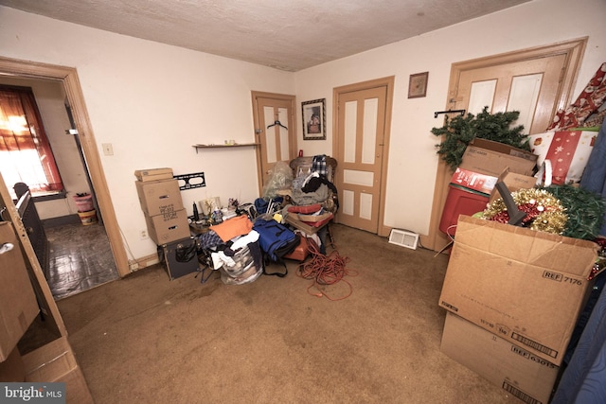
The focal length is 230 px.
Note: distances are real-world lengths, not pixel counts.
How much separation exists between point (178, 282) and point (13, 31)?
7.91ft

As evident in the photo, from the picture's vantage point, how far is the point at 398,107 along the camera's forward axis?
2.75m

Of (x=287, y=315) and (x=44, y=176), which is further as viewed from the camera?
(x=44, y=176)

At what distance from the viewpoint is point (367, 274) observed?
7.87ft

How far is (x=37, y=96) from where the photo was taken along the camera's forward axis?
3.51 metres

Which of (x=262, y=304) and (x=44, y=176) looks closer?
(x=262, y=304)

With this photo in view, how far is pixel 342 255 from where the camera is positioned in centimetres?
277

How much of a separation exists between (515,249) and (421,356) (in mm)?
924

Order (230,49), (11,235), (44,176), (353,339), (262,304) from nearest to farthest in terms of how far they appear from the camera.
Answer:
(11,235), (353,339), (262,304), (230,49), (44,176)

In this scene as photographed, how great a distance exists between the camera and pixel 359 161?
10.7 ft

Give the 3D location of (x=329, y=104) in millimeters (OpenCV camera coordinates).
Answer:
(385, -1442, 3375)

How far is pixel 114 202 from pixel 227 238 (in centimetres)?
126

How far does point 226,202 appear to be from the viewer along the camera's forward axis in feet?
10.7

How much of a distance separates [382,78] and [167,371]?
3.45 meters

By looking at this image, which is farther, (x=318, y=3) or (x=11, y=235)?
(x=318, y=3)

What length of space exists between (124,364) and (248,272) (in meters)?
1.09

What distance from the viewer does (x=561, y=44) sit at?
1797 millimetres

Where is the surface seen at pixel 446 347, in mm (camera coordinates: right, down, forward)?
(942, 957, 1498)

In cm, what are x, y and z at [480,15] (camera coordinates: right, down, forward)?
(160, -168, 206)

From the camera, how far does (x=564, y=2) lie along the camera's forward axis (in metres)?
1.73

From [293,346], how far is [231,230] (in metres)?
1.25

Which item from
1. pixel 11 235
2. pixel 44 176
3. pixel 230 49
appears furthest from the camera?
pixel 44 176

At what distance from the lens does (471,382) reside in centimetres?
134
